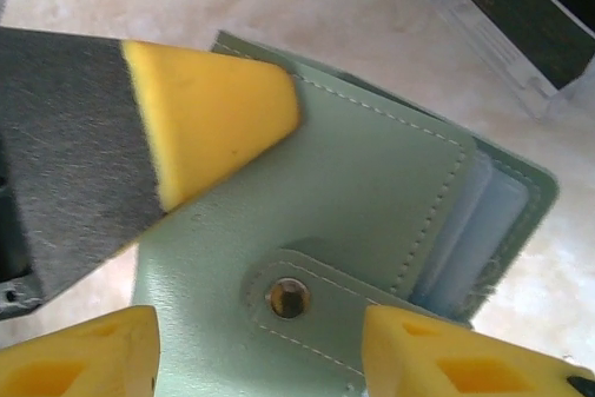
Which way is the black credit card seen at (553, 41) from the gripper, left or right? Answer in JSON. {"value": "right"}
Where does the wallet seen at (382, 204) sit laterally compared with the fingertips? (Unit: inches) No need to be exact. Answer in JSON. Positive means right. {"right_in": 1}
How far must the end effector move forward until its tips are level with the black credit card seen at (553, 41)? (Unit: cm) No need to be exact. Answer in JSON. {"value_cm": 15}
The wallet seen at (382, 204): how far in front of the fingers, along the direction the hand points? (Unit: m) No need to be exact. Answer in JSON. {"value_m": 0.02}
